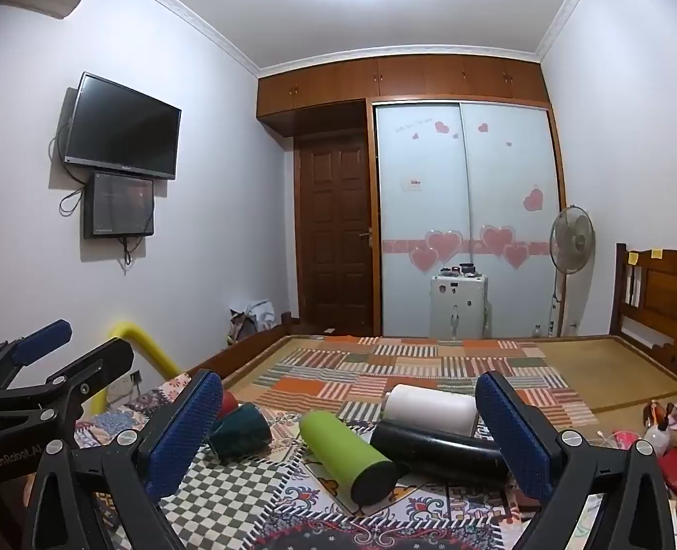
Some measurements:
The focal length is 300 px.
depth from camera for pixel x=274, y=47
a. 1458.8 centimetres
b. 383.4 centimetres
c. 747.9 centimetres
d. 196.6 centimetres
d

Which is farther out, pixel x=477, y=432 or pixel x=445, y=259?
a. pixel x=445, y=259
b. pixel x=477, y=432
a

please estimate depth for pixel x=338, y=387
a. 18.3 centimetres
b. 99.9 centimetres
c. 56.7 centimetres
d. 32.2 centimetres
b

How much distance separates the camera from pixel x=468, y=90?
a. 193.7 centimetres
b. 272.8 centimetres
a

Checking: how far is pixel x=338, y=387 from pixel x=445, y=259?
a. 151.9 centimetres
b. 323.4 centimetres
a

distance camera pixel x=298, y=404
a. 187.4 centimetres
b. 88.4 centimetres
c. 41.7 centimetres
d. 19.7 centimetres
b

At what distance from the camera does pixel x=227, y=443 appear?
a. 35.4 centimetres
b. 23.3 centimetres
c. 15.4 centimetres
a

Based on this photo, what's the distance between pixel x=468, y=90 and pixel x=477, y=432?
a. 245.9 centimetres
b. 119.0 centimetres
a

